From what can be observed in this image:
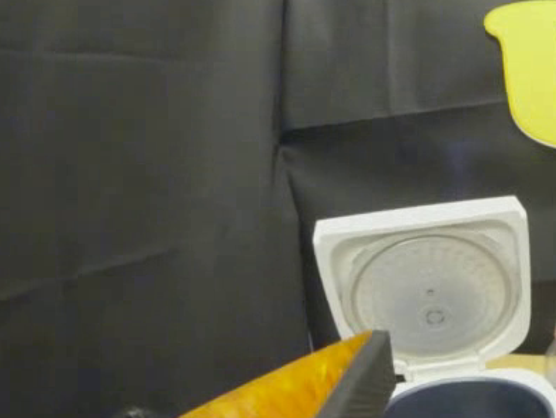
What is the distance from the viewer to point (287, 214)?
120.2cm

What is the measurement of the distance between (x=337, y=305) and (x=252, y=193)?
1.888 feet

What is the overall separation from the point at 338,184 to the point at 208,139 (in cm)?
33.8

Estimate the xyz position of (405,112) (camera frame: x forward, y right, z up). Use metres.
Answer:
(0.964, 0.281, 0.245)

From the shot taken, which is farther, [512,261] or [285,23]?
[285,23]

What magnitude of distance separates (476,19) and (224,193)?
0.725 m

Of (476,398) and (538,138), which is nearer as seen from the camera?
(476,398)

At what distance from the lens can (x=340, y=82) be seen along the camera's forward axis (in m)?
1.069

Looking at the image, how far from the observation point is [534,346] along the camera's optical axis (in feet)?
2.804

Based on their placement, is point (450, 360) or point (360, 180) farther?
point (360, 180)

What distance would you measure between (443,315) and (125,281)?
613mm

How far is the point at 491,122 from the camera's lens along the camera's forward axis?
0.834m

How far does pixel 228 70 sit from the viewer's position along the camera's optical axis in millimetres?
1080

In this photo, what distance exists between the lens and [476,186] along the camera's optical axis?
34.63 inches

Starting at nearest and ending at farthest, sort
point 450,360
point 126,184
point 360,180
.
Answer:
point 450,360
point 126,184
point 360,180

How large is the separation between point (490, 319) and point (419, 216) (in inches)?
8.31

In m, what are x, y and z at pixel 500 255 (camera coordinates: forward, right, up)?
(0.520, 0.273, -0.074)

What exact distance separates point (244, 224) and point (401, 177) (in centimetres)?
39.7

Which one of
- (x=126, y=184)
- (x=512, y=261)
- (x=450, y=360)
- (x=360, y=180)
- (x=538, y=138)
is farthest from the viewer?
(x=360, y=180)

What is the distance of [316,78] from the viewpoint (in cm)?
111.6

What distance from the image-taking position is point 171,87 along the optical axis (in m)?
0.970

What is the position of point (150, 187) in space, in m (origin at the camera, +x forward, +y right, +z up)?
(0.936, -0.274, 0.038)

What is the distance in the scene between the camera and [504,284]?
0.539m
